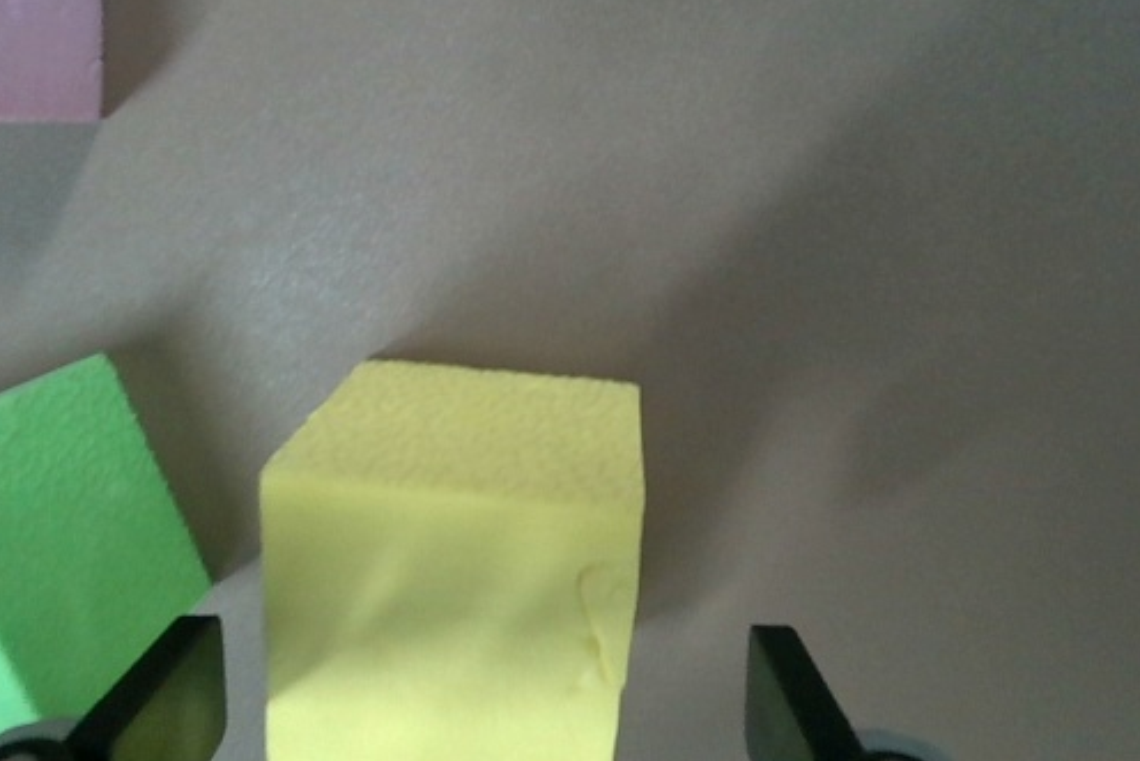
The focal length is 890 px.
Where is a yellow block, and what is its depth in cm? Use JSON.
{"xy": [451, 506], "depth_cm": 13.7}
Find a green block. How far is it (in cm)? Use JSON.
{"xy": [1, 557], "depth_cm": 15.5}
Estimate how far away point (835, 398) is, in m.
0.19
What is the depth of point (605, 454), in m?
0.15
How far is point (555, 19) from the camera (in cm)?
17.4
